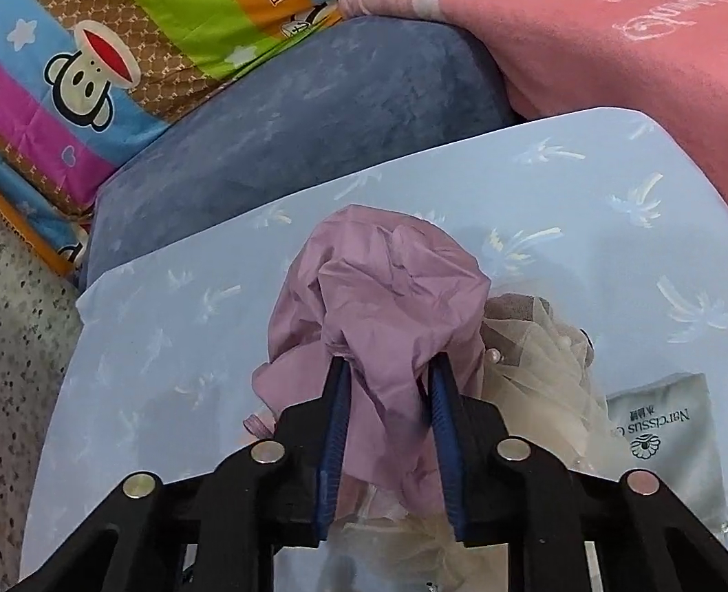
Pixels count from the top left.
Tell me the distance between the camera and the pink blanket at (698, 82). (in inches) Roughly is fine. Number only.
9

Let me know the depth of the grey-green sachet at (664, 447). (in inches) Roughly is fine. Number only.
6

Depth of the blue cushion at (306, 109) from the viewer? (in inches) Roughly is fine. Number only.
22

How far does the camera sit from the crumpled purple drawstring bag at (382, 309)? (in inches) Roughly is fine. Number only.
5

